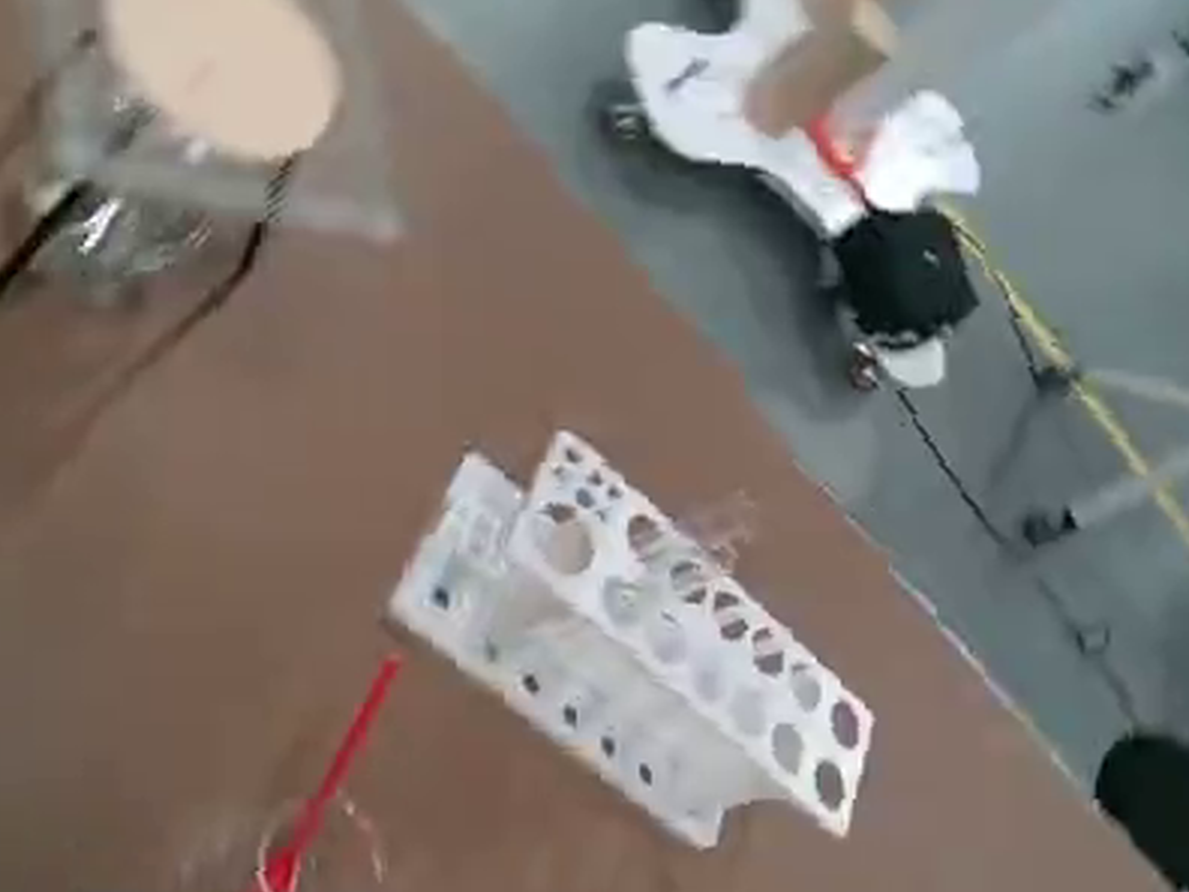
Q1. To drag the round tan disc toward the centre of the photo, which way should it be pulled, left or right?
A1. right

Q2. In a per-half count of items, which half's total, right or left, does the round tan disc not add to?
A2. right

